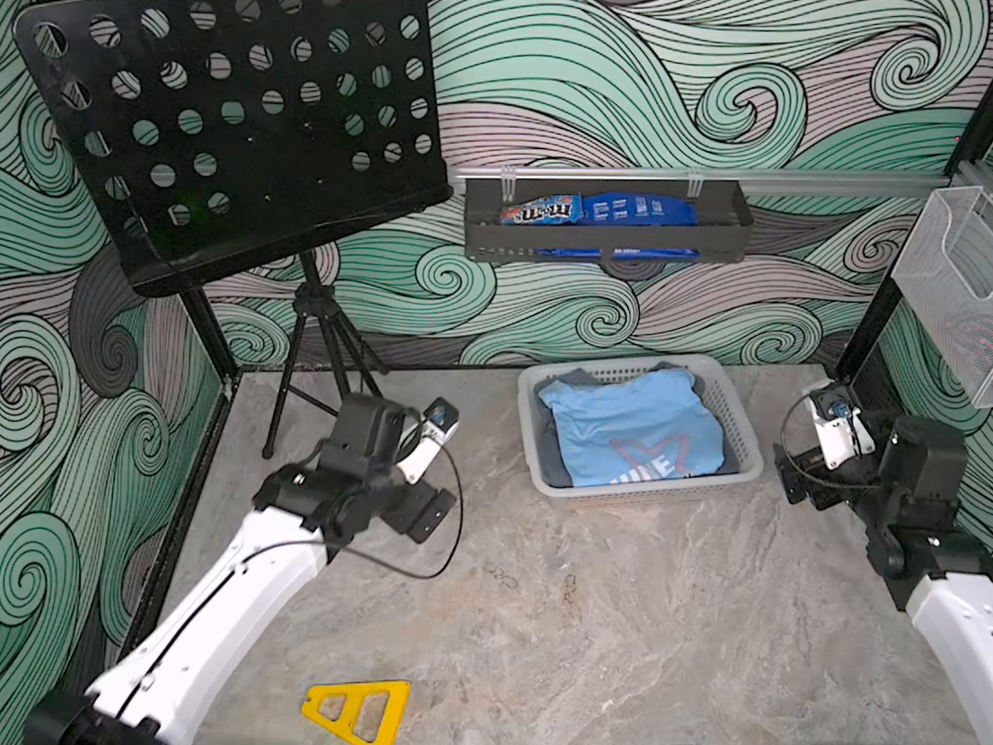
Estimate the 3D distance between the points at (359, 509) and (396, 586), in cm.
41.8
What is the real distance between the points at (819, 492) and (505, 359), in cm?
67.6
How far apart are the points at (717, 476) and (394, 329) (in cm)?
63.6
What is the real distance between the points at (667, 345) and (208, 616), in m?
0.975
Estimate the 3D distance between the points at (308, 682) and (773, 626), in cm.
63.8
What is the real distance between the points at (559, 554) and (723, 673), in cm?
27.6
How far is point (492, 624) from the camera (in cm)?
91.5
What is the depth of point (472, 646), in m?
0.899
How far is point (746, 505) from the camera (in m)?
1.045
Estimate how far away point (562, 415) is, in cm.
105.1
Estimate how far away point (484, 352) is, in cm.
125.4
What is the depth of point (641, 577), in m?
0.970
